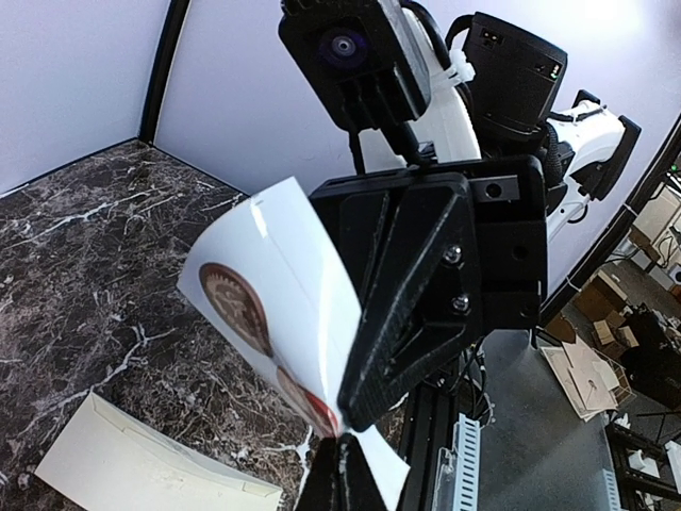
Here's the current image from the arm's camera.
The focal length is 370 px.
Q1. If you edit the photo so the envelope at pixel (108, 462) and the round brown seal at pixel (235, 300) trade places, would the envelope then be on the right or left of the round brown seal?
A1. Right

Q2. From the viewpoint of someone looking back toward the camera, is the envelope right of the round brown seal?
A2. Yes

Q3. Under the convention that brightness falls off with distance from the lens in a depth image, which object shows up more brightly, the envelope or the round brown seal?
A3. The round brown seal

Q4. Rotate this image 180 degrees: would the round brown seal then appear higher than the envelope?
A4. No

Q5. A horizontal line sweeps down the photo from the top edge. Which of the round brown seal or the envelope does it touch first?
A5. The round brown seal

